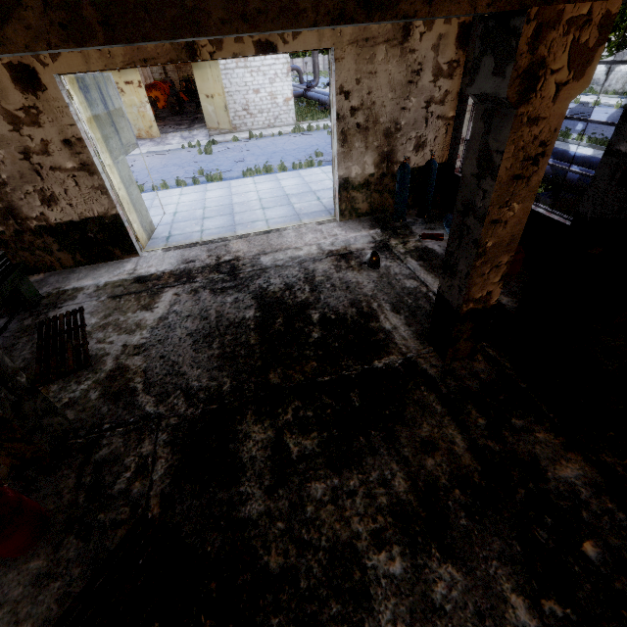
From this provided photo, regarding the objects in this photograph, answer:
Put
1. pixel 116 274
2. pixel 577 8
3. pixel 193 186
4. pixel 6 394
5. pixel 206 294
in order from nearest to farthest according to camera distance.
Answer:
pixel 577 8
pixel 6 394
pixel 206 294
pixel 116 274
pixel 193 186

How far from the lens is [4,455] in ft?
12.4

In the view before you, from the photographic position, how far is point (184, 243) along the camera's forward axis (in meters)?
8.78

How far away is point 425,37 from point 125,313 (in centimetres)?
885

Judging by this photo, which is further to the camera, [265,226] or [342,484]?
[265,226]

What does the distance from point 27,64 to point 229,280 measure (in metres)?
5.30

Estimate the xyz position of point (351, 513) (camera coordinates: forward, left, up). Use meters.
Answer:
(3.34, -0.40, -2.13)

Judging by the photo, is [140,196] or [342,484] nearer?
[342,484]

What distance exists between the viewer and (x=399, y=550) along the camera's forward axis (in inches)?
121

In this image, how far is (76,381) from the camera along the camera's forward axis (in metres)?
5.10

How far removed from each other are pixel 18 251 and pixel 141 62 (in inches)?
210

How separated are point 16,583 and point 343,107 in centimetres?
942

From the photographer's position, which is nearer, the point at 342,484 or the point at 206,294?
the point at 342,484

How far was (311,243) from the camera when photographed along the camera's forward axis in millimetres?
8227

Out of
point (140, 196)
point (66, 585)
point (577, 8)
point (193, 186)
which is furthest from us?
point (193, 186)

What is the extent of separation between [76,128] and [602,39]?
843 cm

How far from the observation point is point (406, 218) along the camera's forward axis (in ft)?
29.0

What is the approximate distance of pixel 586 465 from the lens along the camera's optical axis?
353 cm

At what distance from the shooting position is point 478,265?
3715 mm

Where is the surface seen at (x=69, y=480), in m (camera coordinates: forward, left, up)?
(3.85, 3.00, -2.05)

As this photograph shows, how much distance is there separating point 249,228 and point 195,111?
3097 cm

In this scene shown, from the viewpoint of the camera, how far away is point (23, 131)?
20.8 ft

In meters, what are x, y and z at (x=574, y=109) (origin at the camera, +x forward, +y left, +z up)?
(19.95, -16.62, 13.00)
